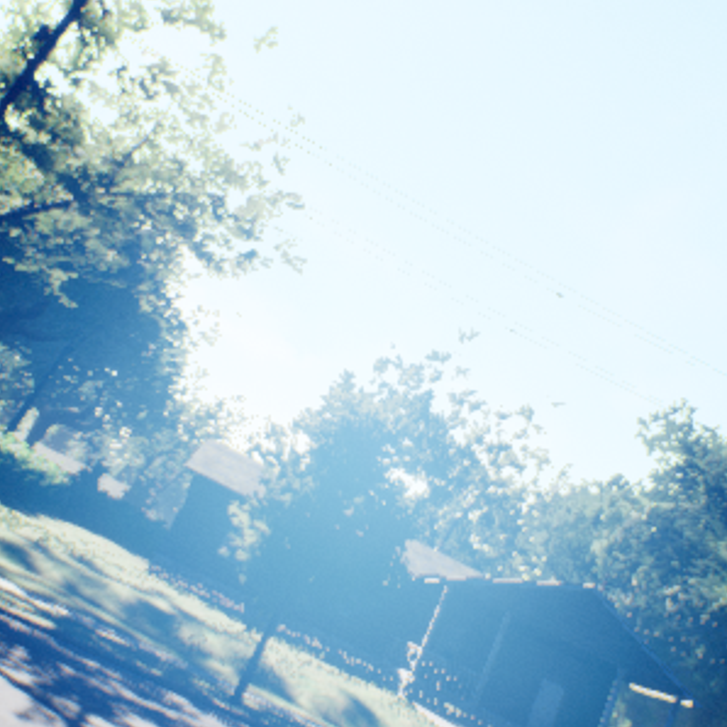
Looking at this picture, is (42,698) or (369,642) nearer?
(42,698)

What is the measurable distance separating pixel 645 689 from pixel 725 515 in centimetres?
4821

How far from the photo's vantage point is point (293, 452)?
48.9ft

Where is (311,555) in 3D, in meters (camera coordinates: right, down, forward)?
(-0.90, 3.45, 13.89)

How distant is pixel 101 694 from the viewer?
1034 centimetres

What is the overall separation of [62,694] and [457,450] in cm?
5269

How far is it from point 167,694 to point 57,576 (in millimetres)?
8257

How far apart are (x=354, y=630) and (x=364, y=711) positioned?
12.4 m

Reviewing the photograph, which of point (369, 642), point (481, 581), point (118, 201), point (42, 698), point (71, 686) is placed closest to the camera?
point (42, 698)

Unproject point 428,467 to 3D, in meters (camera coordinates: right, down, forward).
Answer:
(5.11, 8.16, 59.66)

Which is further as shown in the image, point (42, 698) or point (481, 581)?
point (481, 581)

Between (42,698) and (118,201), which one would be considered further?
(118,201)

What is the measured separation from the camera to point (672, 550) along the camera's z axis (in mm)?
74660

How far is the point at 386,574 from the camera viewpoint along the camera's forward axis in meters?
14.6

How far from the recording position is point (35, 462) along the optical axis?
38.2m

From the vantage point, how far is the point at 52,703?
28.7 feet

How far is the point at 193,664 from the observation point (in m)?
17.4

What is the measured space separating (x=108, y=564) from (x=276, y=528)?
12359mm

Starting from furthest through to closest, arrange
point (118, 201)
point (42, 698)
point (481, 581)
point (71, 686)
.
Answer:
point (481, 581), point (118, 201), point (71, 686), point (42, 698)

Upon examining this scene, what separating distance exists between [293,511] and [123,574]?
37.9ft

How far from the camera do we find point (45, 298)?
7578 cm

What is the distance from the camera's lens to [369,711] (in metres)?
20.1

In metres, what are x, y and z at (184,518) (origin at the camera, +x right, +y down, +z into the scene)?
(-7.16, 6.37, 31.87)
